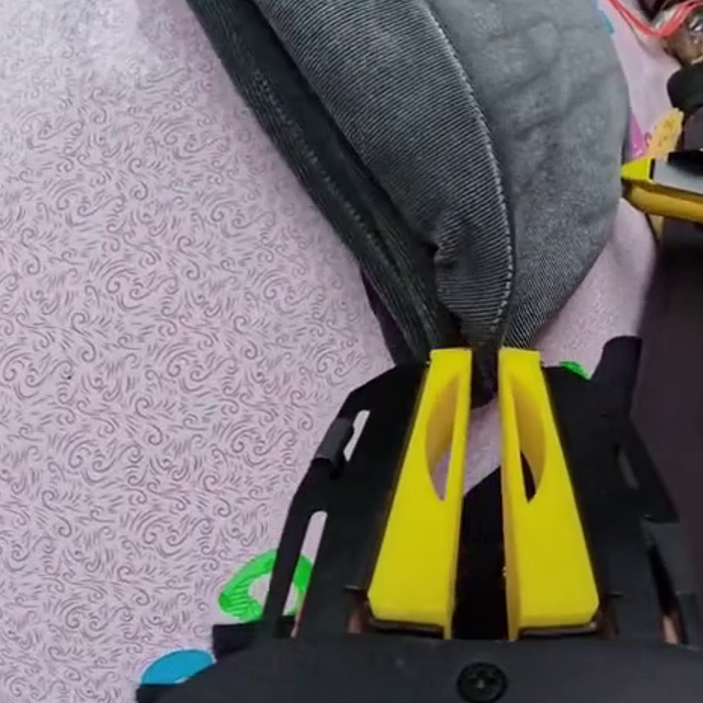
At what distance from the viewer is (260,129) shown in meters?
0.172

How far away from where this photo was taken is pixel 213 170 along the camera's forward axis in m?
0.163

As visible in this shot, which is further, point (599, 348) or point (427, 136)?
point (599, 348)

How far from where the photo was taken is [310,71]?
14.5cm

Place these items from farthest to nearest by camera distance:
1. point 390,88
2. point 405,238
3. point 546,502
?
point 405,238 → point 390,88 → point 546,502

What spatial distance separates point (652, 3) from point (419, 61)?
0.675m

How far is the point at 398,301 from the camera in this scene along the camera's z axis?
7.17 inches

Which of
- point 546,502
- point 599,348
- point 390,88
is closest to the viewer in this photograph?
point 546,502

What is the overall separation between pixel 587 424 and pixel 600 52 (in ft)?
0.902

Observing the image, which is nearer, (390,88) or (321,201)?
(390,88)

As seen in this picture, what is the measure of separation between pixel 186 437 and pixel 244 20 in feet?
0.548

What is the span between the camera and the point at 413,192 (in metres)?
0.160

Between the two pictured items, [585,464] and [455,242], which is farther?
[455,242]

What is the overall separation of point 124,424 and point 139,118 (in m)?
0.115

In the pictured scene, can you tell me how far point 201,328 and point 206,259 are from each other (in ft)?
0.087

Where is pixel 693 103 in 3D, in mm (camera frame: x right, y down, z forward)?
(446, -359, 397)

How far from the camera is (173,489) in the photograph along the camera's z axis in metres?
0.151

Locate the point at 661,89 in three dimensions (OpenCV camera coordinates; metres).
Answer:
(0.425, -0.399, 0.438)

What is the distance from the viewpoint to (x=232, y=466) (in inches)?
6.39

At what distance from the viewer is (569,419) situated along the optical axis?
0.086 metres

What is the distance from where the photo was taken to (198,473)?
156mm

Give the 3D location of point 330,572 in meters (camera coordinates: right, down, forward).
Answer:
(-0.005, 0.038, 0.069)

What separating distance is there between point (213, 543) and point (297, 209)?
139 mm
